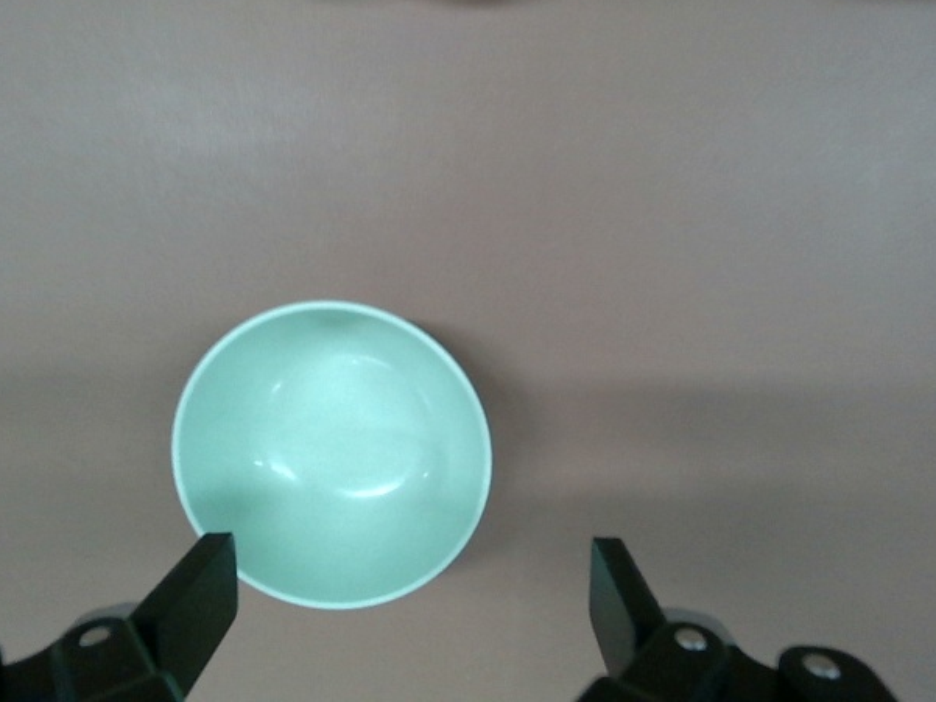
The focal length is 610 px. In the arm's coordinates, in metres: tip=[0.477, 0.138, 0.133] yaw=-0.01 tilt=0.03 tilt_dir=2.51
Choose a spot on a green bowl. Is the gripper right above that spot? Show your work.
Green bowl: pixel (332, 438)
Going straight down, the gripper lands at: (439, 429)
Offset right in the image ≈ -0.055 m
Offset up in the image ≈ -0.009 m
Image right, in the arm's axes = (cos(yaw), sin(yaw)) = (cos(-0.01), sin(-0.01)) = (1.000, -0.010)
Image up, in the arm's axes = (-sin(yaw), cos(yaw)) = (0.010, 1.000)
Move = offset right · image right + offset up · image up = -0.055 · (1.000, -0.010) + (-0.009) · (0.010, 1.000) = (-0.055, -0.008) m
Goal = tip + move = (0.477, 0.138) + (-0.055, -0.008) = (0.422, 0.130) m
Length of the move = √((-0.055)² + (-0.008)²) = 0.056 m
Lined up (within 0.02 m)? 0.056 ≥ 0.02, so no
